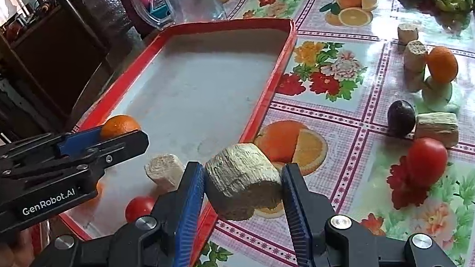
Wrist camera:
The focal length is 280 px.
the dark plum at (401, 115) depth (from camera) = 7.5 inches
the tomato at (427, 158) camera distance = 6.1 inches
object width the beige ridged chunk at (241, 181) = 1.3 inches
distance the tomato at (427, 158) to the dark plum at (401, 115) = 1.8 inches
